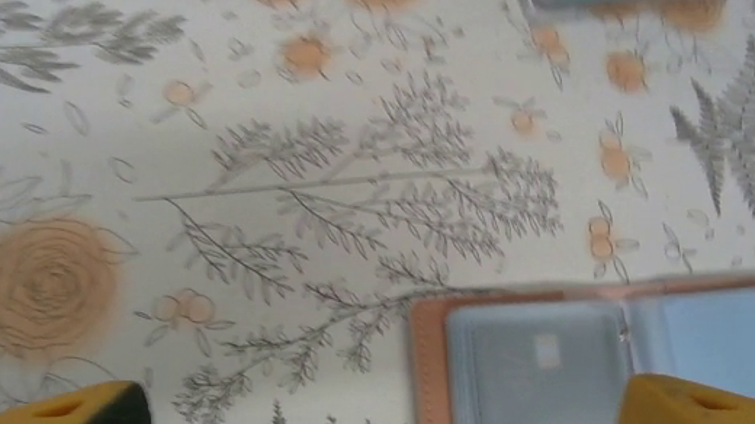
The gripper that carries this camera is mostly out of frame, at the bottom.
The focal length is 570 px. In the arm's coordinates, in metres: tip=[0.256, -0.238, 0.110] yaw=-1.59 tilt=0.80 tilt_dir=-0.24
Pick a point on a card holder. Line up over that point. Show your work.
Card holder: pixel (596, 411)
Spot straight below the gripper: (317, 400)
Gap right in the image ≈ 0.098 m
Gap up in the image ≈ -0.005 m
Image right, in the arm's axes = (cos(yaw), sin(yaw)) = (cos(-1.59), sin(-1.59)) = (-0.019, -1.000)
Image up, in the arm's axes = (-sin(yaw), cos(yaw)) = (1.000, -0.019)
Move = gap right × image right + gap up × image up = 0.098 × (-0.019, -1.000) + (-0.005) × (1.000, -0.019) = (-0.007, -0.098) m
New position = tip + move = (0.256, -0.238) + (-0.007, -0.098) = (0.249, -0.336) m
Length of the move = √((-0.007)² + (-0.098)²) = 0.098 m
Lined up already (within 0.02 m)? 0.098 ≥ 0.02, so no
